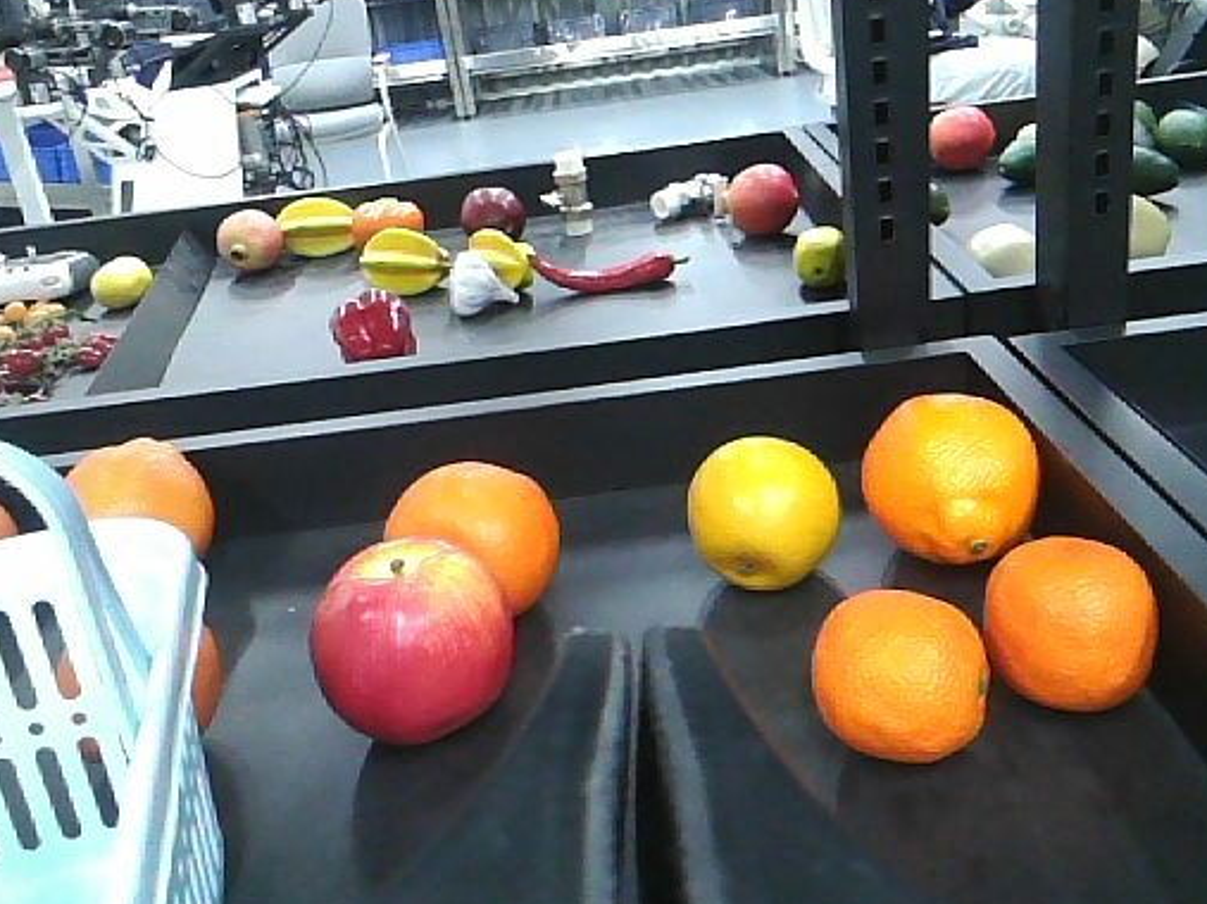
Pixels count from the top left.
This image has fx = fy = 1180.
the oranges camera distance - 48.0 centimetres
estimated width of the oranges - 7.2 centimetres
